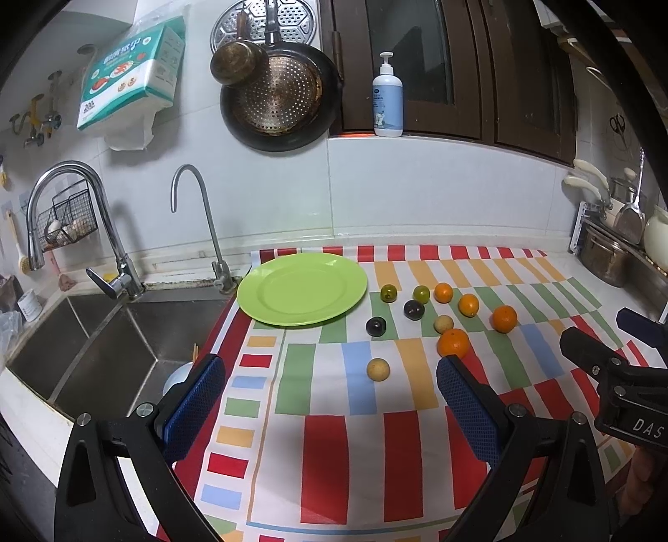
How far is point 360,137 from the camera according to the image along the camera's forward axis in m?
0.429

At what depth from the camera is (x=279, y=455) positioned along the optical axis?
0.654 feet

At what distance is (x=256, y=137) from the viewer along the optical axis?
0.394 m

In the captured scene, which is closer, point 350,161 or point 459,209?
point 350,161

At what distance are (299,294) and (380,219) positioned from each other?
234mm

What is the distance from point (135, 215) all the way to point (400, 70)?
0.711 m

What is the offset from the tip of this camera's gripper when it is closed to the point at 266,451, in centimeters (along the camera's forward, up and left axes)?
(7.2, -12.8, 6.2)

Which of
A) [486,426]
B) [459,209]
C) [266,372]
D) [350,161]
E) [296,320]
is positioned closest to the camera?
[486,426]

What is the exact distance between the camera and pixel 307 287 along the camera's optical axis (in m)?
0.437

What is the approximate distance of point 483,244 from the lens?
20.47 inches

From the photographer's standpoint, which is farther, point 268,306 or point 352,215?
point 352,215

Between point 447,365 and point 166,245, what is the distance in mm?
646

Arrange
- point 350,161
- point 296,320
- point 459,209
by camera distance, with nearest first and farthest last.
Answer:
point 296,320, point 350,161, point 459,209

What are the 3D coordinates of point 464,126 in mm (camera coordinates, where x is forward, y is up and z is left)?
(453, 361, -309)

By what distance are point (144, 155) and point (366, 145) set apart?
0.490m

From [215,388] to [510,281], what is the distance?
52.0cm

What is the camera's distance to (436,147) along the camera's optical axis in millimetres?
428

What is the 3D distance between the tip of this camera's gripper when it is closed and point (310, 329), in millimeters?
227

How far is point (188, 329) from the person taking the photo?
49.9 cm

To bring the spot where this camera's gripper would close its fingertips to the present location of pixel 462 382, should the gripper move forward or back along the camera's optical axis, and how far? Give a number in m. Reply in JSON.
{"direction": "back", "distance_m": 0.048}

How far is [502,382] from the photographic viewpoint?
23.9 cm

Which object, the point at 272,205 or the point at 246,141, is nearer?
the point at 246,141

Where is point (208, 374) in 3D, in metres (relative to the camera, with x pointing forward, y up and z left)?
(0.088, -0.036, 0.048)

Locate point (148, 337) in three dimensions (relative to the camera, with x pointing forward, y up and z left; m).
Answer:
(0.523, -0.140, 0.464)

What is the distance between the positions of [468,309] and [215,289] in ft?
1.529

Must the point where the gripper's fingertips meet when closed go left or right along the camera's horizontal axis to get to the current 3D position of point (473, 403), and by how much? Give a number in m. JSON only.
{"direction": "right", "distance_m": 0.050}

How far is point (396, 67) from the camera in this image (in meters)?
0.402
